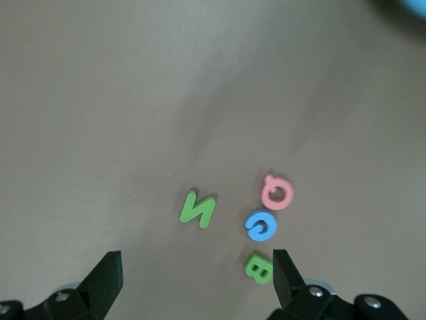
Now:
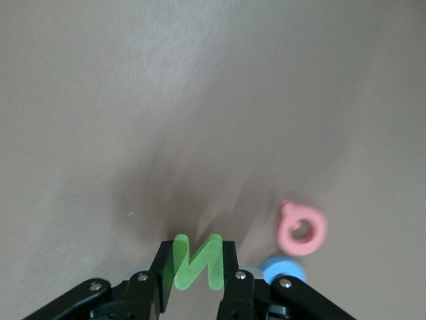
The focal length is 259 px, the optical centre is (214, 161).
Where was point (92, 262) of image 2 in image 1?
[145, 200]
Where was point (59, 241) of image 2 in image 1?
[127, 186]
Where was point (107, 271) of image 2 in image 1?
[153, 207]
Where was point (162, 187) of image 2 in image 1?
[190, 158]
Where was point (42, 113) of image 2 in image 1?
[123, 108]
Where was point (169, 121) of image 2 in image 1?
[197, 117]
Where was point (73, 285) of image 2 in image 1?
[133, 213]
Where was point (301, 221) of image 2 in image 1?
[276, 188]
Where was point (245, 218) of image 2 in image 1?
[240, 182]
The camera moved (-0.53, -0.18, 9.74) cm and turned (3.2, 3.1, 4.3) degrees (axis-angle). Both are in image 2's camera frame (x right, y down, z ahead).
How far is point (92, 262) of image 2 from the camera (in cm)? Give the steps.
Match in image 1: (145, 200)
Lens distortion: small
With the camera's turn undone = (145, 200) rotated by (-3.2, -3.1, -4.3) degrees = (133, 221)
Disparity in x = 133 - 92 = 41 px
Pixels from centre = 133 - 214 = -81 px
Depth = (focal length * move right - pixels from centre * move ahead) / disparity = (259 * (-0.53) - (-81) * 9.74) / 41 = (-137.27 - (-788.94)) / 41 = 651.67 / 41 = 15.9 cm
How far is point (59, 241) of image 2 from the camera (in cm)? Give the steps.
Match in image 1: (127, 186)
Lens distortion: small
With the camera's turn undone = (127, 186) rotated by (-3.2, -3.1, -4.3) degrees = (113, 209)
Disparity in x = 113 - 59 = 54 px
Pixels from centre = 113 - 214 = -101 px
Depth = (focal length * move right - pixels from centre * move ahead) / disparity = (259 * (-0.53) - (-101) * 9.74) / 54 = (-137.27 - (-983.74)) / 54 = 846.47 / 54 = 15.7 cm
